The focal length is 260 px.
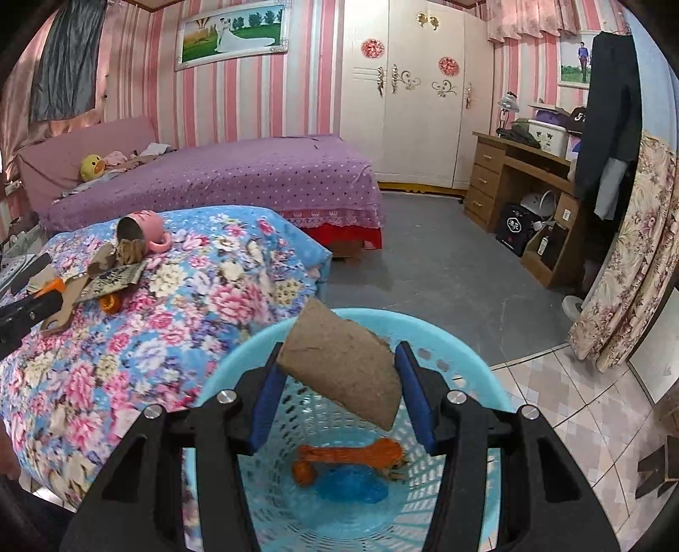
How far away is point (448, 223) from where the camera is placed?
185.6cm

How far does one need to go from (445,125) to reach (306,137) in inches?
53.40

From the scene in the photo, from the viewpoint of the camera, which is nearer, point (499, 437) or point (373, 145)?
point (499, 437)

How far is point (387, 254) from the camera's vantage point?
1414 mm

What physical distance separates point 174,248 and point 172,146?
3.091 meters

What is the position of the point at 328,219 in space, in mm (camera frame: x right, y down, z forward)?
(-48, -247, 1077)

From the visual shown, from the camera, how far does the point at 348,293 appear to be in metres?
1.111

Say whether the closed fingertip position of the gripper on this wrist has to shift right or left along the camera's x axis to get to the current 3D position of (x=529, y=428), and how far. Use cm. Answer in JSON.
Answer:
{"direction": "right", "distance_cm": 5.4}

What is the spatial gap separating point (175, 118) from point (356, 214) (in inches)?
111.14

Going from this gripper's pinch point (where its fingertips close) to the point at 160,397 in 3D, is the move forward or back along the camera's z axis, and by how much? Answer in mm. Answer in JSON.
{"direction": "forward", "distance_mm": 35}

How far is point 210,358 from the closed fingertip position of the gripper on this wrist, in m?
0.151

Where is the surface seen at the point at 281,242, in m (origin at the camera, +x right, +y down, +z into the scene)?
(-0.103, -0.064, 0.449)

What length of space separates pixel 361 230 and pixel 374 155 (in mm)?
1487

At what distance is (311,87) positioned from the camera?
228.6 cm

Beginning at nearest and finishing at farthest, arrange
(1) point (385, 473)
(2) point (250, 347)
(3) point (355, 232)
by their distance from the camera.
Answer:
1. (2) point (250, 347)
2. (1) point (385, 473)
3. (3) point (355, 232)

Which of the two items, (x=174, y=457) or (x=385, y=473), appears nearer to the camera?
(x=174, y=457)

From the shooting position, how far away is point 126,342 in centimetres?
20.3

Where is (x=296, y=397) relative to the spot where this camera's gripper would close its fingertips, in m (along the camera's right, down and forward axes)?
(-0.052, 0.103, 0.154)

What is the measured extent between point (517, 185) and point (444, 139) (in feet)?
3.243

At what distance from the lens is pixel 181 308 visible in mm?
254

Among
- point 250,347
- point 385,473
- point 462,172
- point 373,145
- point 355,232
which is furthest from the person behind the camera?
point 462,172

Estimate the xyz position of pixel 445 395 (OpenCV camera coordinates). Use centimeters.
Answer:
(3.4, 3.7, 7.3)

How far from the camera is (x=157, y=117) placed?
2117mm

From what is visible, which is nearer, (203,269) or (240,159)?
(203,269)

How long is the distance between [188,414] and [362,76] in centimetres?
253.0

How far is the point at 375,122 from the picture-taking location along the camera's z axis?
6.759 ft

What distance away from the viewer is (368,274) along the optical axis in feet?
4.059
